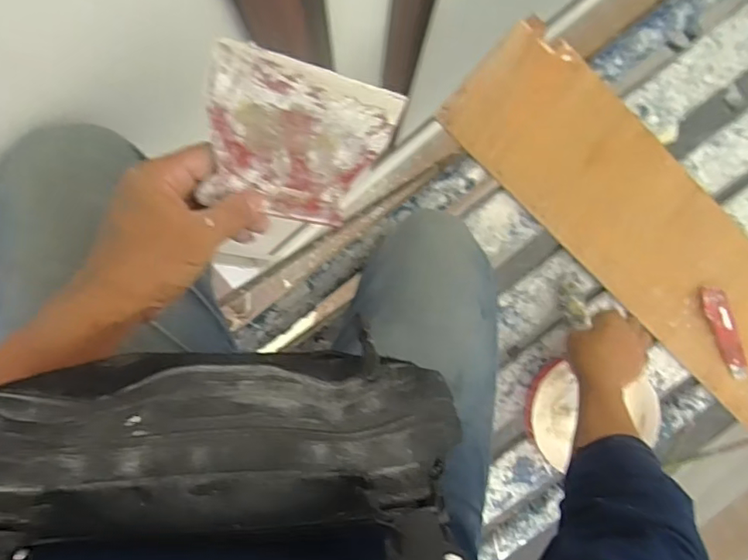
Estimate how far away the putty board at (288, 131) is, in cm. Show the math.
Opposite edges: (207, 90), (399, 122)
True size ~ 13.1 cm
Size in the image = sqrt((399 - 207)**2 + (122 - 90)**2) = 195 px
Focal length ~ 560 px
Depth = focal length * true size / size in the image = 560 * 13.1 / 195 = 37.6 cm
